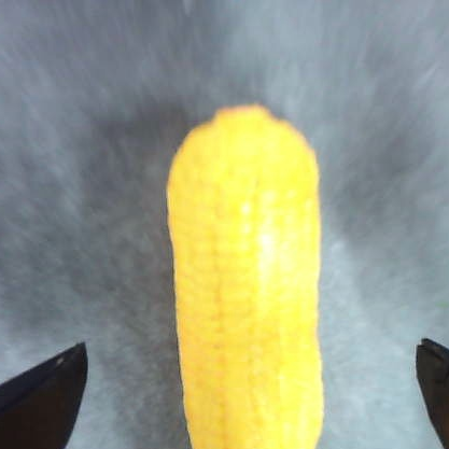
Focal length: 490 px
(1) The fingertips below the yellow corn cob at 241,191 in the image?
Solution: yes
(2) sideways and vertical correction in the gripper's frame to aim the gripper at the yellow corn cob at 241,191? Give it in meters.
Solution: left 0.003; up 0.044
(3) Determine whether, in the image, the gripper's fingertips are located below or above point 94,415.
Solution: above
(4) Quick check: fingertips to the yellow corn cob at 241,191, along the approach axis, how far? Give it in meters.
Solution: 0.010
